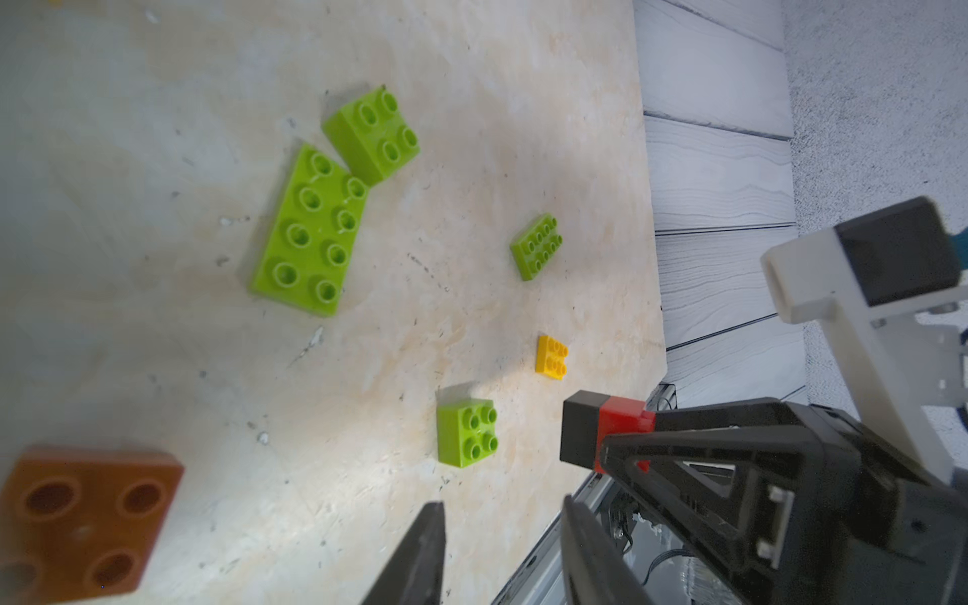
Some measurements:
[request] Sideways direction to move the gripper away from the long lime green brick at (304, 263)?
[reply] Right.
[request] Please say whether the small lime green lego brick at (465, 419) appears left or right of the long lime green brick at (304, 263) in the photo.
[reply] Right.
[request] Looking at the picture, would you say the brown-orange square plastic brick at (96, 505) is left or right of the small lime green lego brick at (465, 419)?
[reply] Left.
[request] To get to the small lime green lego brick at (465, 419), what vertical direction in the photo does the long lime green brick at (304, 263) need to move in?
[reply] Down.
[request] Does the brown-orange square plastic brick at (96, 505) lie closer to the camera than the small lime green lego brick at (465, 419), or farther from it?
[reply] Closer.
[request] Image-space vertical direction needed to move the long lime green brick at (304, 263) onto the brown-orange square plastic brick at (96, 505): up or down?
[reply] Down.
